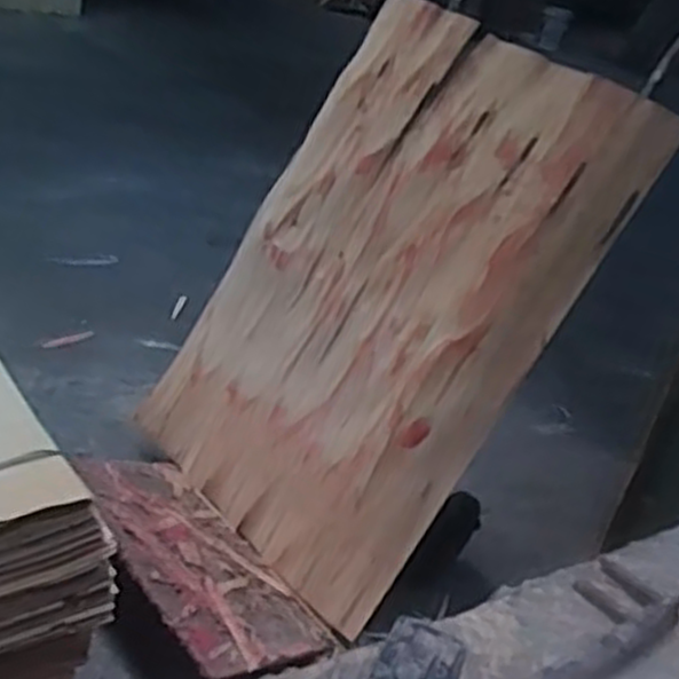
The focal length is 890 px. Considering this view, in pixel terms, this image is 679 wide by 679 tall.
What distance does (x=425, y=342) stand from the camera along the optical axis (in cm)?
187.5

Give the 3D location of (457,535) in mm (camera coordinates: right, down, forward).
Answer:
(286, 474, 2155)

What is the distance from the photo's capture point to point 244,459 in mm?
2083

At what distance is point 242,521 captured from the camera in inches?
80.85

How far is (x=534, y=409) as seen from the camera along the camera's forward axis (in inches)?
111.38

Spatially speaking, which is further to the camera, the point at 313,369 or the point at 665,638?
the point at 313,369

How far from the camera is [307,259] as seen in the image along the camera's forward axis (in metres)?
2.10

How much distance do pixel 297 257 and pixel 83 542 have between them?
1036 mm

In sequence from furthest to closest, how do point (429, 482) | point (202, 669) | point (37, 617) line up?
point (429, 482) → point (202, 669) → point (37, 617)

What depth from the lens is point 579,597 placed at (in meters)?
1.06

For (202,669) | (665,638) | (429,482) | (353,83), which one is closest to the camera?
(665,638)

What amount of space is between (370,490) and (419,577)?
1.139ft

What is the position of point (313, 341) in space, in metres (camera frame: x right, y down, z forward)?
(-0.061, 0.005, 2.045)

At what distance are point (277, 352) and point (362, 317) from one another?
0.23 meters

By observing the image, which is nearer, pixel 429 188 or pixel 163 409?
pixel 429 188

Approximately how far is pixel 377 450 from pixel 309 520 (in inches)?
9.14

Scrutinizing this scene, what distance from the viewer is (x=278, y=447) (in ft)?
6.65

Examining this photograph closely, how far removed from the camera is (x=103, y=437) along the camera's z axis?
213.7 centimetres

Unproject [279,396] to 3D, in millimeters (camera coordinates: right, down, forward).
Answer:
(-137, 132, 2052)

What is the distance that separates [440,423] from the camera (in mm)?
1845

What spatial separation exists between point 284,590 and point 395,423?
0.44 meters

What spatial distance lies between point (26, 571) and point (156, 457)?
3.214 ft

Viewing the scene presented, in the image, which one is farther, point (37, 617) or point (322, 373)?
point (322, 373)
